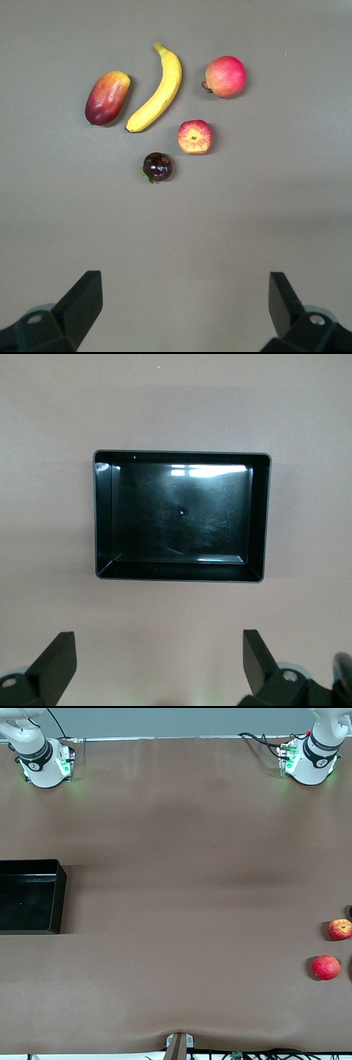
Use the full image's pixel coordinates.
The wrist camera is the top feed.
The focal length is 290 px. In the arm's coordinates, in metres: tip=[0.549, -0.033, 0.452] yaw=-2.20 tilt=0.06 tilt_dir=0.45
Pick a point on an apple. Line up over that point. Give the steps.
Apple: at (195, 138)
Spot straight below the gripper: (210, 194)
Offset right in the picture ~ -0.024 m
Offset up in the picture ~ 0.118 m
Picture right, in the arm's axes = (cos(yaw), sin(yaw)) = (cos(-2.20), sin(-2.20)) = (-0.589, -0.808)
Picture up, in the arm's axes = (-sin(yaw), cos(yaw)) = (0.808, -0.589)
Move = offset right * picture right + offset up * picture up = -0.024 * (-0.589, -0.808) + 0.118 * (0.808, -0.589) = (0.109, -0.050) m
New position = tip + move = (0.549, -0.033) + (0.109, -0.050) = (0.658, -0.083) m
Length of the move = sqrt(0.109**2 + (-0.050)**2) = 0.120 m
Lined up before moving (within 0.02 m)? 0.120 >= 0.02, so no
